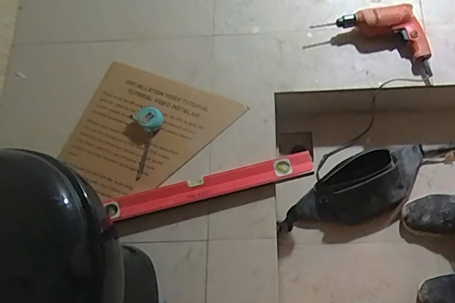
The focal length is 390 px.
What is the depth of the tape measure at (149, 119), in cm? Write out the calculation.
Edges: (139, 110), (159, 130)
True size ≈ 7.4 cm
Apparent size = √((159 - 139)² + (130 - 110)²) = 28 px
Depth = focal length · true size / apparent size = 390 · 7.4 / 28 = 103.1 cm
